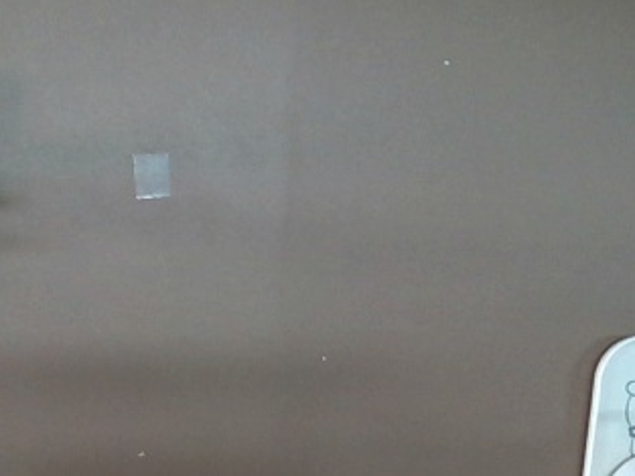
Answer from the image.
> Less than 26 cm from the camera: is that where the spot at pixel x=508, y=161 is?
no
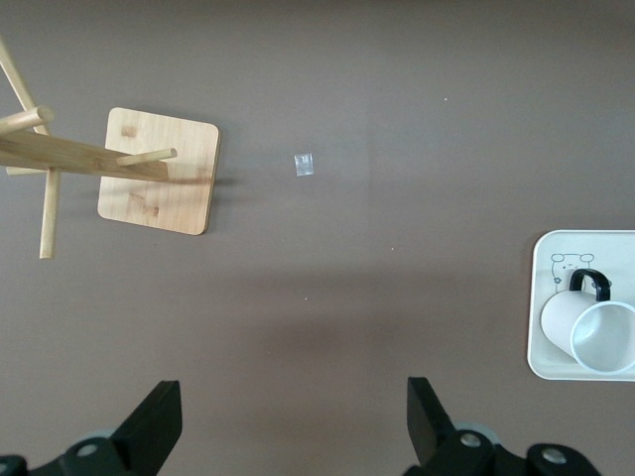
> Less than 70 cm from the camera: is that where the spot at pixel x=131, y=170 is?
yes
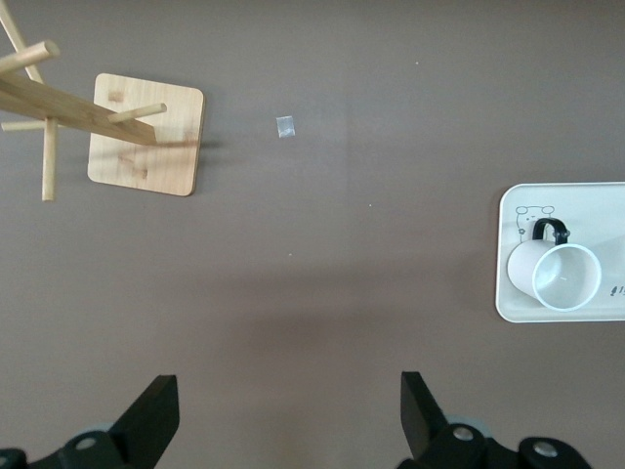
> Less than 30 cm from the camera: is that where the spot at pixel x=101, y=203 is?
no
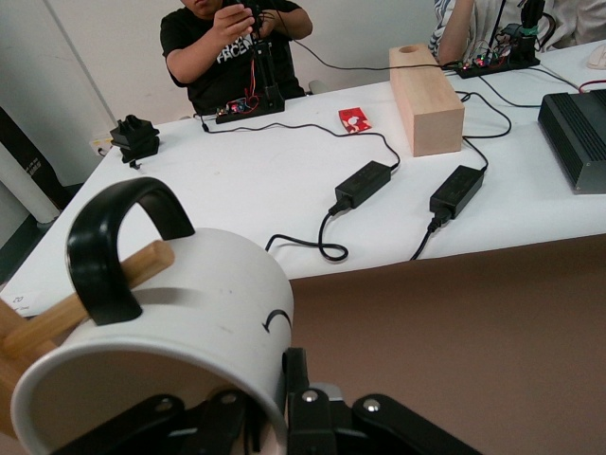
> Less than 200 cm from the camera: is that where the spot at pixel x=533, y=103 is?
yes
